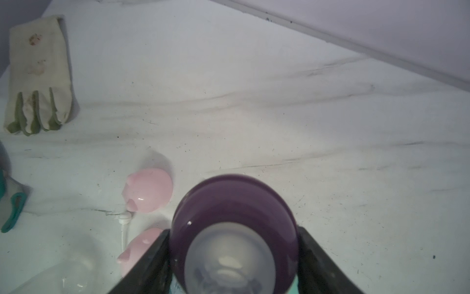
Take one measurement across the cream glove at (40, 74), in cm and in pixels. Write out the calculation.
Real span: about 24.5 cm
Endpoints: (36, 133), (44, 17)
Span in pixels = sqrt((44 - 36)^2 + (133 - 17)^2) = 116 px
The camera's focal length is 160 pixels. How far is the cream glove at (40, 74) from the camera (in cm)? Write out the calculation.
Distance from the camera = focal length * real span / span in pixels = 160 * 24.5 / 116 = 33.8 cm
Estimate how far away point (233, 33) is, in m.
0.33
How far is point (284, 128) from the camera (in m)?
0.29
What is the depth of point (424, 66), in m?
0.30
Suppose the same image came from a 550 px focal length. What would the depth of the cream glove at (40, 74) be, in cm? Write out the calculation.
Distance from the camera = focal length * real span / span in pixels = 550 * 24.5 / 116 = 116.2 cm
